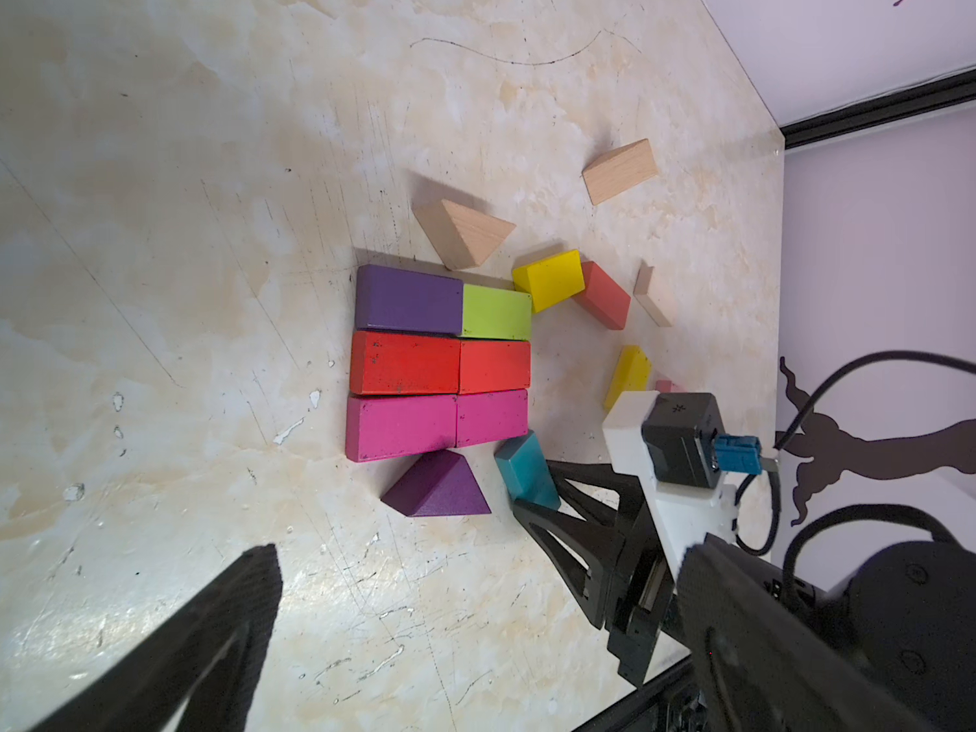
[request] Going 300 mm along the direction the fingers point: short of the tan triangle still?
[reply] No
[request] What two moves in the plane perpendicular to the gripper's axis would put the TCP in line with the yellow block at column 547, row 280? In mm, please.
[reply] 53 mm right, 22 mm down
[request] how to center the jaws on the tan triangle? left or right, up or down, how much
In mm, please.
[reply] 4 mm left, 23 mm up
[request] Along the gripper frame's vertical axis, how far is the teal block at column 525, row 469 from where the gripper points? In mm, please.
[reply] 120 mm down
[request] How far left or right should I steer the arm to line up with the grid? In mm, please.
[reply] 18 mm left
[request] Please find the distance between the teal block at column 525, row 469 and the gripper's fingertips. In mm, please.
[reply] About 199 mm
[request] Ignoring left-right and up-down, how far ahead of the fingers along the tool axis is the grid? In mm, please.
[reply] About 148 mm
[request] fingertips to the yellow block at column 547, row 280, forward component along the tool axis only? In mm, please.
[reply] About 225 mm
